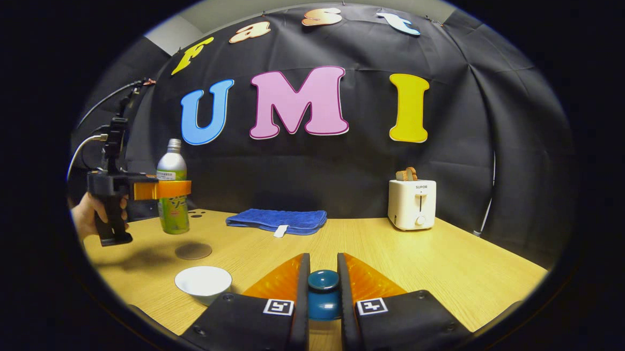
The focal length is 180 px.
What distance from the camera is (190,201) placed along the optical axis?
30.12 inches

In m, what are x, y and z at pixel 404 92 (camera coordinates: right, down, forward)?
(0.335, -0.357, 0.503)

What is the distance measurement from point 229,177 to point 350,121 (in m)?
0.563

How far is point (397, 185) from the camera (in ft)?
1.607

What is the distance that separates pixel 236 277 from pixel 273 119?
59.2cm

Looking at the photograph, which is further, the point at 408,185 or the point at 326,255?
the point at 408,185

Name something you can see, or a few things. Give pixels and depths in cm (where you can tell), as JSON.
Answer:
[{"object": "cloth", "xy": [276, 219], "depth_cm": 59.9}, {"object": "toaster", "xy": [411, 203], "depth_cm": 42.1}, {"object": "teacup", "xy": [203, 281]}, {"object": "coaster", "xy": [193, 251], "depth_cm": 30.4}, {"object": "lid", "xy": [323, 294], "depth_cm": 8.3}, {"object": "light wooden table", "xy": [461, 262]}]

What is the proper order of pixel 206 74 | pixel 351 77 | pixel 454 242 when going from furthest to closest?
1. pixel 206 74
2. pixel 351 77
3. pixel 454 242

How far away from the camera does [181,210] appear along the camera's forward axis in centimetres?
24.6

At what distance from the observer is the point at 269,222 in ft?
1.884

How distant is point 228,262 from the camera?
28.4 centimetres

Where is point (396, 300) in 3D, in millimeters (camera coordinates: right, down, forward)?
(40, 69, 54)

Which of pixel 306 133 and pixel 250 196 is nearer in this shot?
pixel 306 133

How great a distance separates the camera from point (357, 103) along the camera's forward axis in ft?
1.846

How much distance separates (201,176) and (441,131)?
42.39 inches

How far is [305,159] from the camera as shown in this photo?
0.643 metres

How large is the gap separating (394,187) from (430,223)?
192mm

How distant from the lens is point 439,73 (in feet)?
1.447
